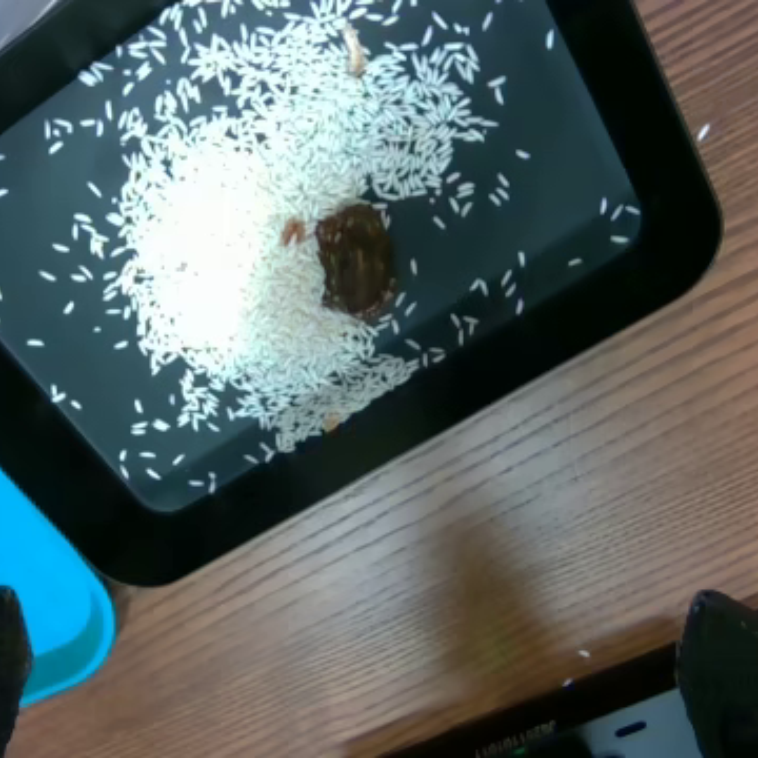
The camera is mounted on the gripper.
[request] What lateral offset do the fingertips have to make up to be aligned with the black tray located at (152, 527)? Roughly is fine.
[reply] 9 cm left, approximately.
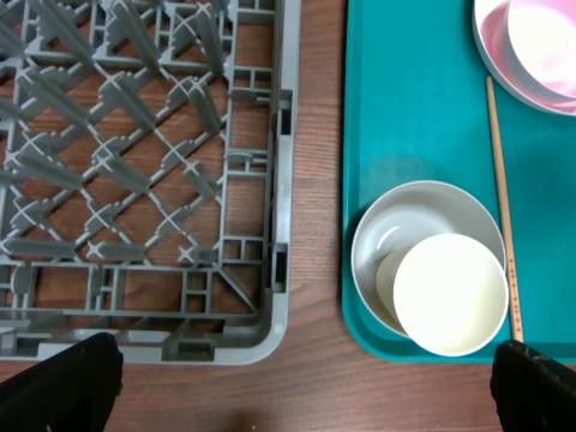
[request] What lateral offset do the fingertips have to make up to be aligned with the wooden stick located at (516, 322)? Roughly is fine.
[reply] 18 cm right, approximately.
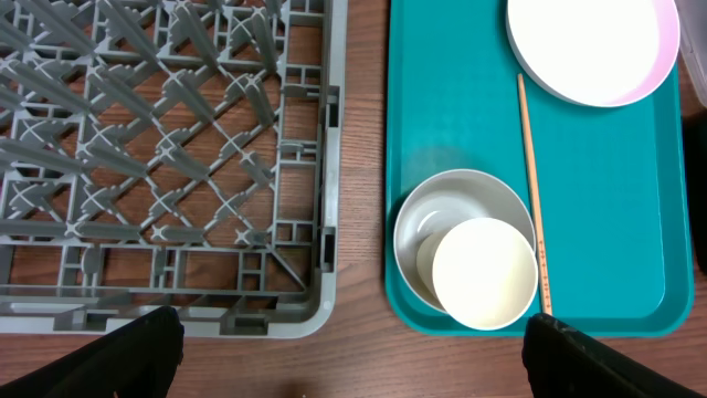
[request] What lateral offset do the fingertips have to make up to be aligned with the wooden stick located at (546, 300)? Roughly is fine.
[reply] 18 cm right, approximately.
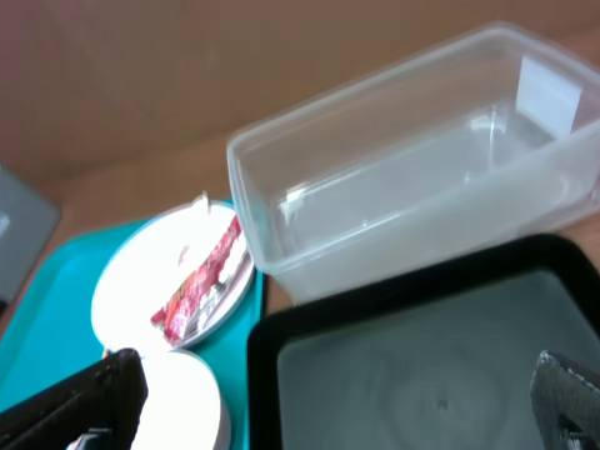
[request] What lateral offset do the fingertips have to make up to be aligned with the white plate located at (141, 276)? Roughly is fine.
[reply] 22 cm left, approximately.
